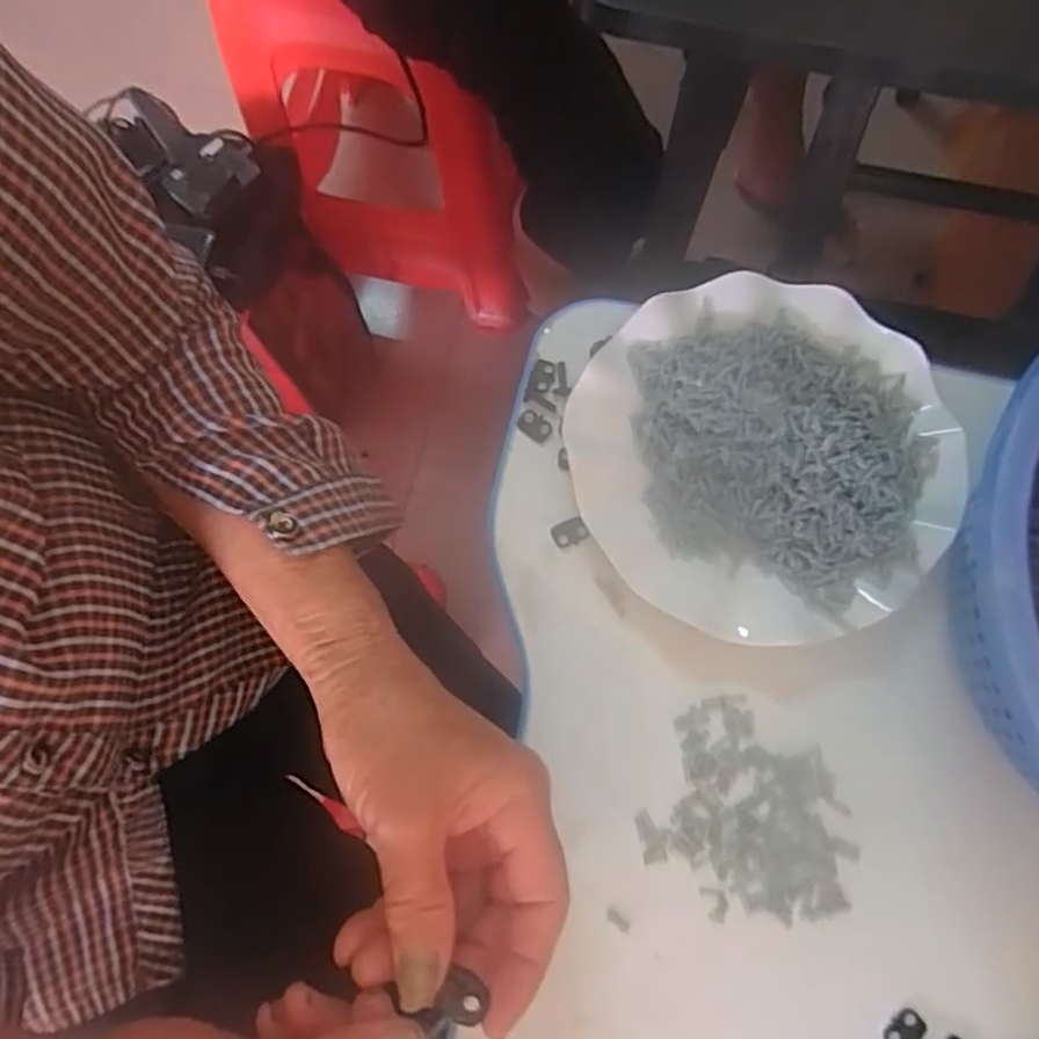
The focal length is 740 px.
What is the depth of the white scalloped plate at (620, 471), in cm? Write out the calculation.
Endpoints: (562, 442), (967, 442)
Physical size ≈ 20.2 cm
Size in the image = 967 − 562 = 405 px
Distance from the camera = focal length × physical size ÷ size in the image = 740 × 20.2 ÷ 405 = 36.9 cm
